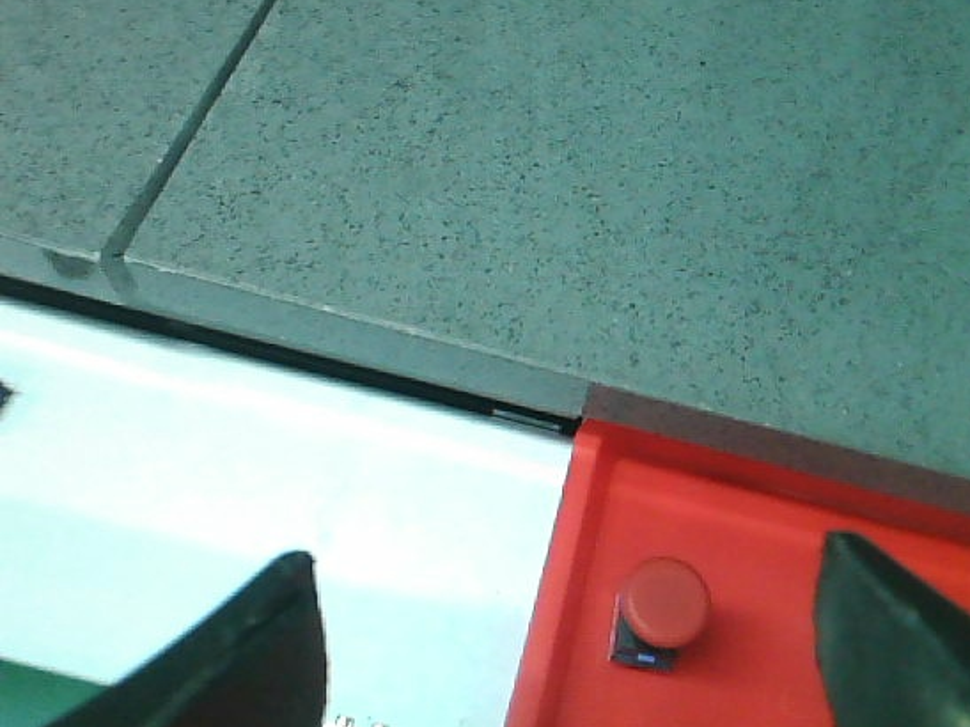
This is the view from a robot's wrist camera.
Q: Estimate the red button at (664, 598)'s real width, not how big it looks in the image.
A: The physical width of the red button at (664, 598) comes out to 3.6 cm.
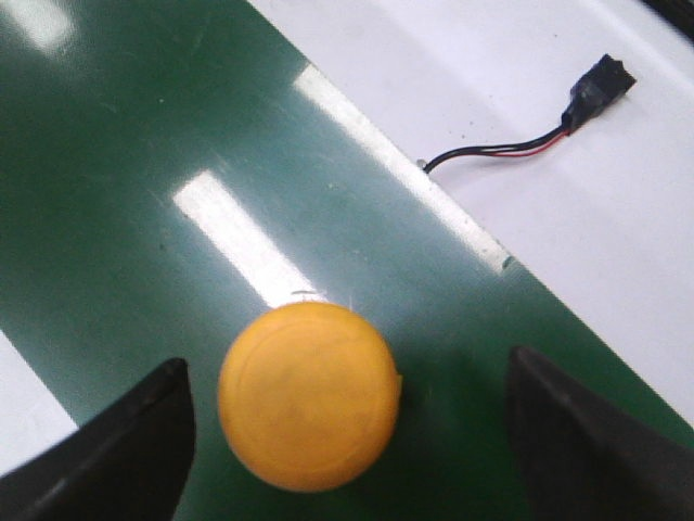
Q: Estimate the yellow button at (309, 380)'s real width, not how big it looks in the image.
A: The physical width of the yellow button at (309, 380) comes out to 4.0 cm.
